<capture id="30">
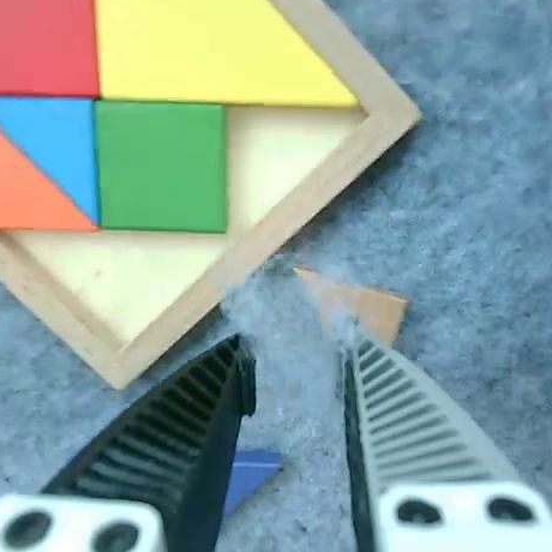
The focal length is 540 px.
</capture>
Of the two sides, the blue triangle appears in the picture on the left.
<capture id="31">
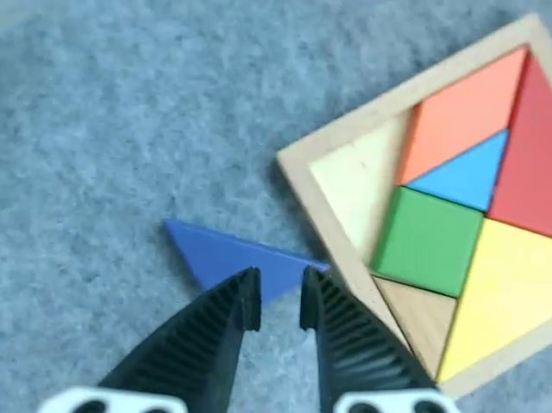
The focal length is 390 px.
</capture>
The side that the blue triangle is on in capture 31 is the right.
